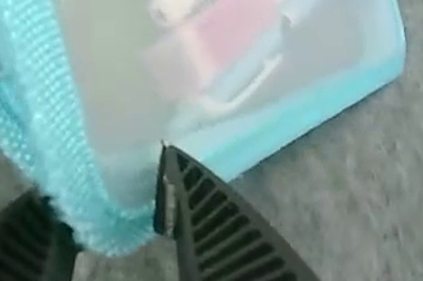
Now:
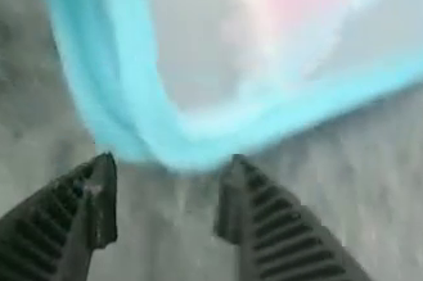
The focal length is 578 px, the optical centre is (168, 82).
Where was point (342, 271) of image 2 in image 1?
on the gripper
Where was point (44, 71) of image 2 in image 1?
out of view
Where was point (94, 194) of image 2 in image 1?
on the gripper
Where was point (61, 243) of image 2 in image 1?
on the gripper
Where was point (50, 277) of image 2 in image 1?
on the gripper
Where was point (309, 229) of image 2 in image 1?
on the gripper
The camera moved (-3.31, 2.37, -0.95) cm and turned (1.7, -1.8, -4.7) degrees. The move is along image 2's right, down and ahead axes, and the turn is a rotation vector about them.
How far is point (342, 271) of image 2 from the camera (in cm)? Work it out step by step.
In image 1: it moves with the camera, so can't triangulate
Depth ≈ 9.4 cm
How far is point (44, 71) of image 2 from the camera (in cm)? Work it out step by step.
In image 1: out of view, so can't triangulate
Depth ≈ 18.3 cm
